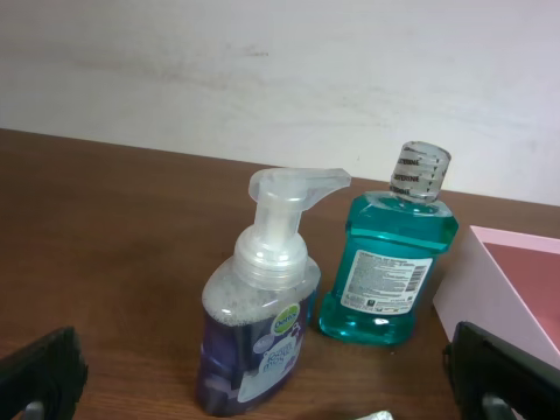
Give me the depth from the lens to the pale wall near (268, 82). The camera is 55.9 centimetres from the pale wall near (268, 82).
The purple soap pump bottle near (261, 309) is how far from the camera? Roughly 20.5 centimetres.
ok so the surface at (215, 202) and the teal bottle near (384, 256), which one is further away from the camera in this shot My answer is the surface at (215, 202).
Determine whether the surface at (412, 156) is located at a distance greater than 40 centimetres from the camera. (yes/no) No.
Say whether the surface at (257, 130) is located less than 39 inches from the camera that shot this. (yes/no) Yes.
